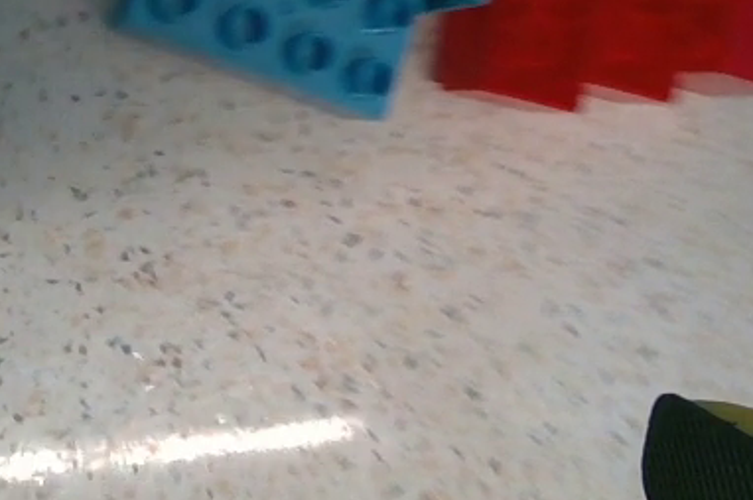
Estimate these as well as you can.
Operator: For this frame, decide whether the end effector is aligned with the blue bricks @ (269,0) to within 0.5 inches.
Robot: no
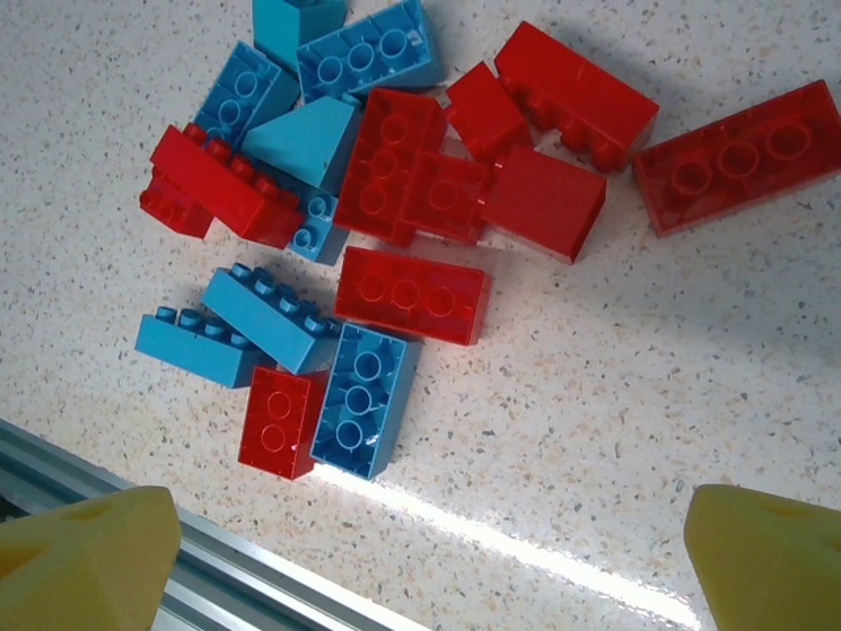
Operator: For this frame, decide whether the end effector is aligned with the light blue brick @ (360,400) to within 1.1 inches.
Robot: no
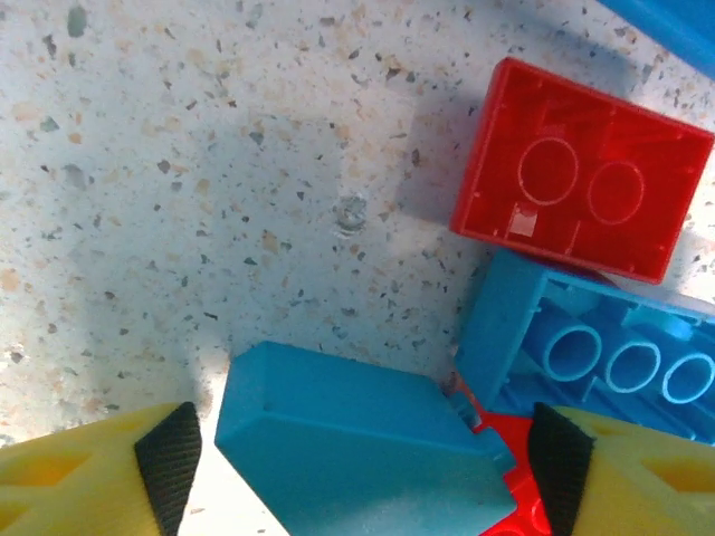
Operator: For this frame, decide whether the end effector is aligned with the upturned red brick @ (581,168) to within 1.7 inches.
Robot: no
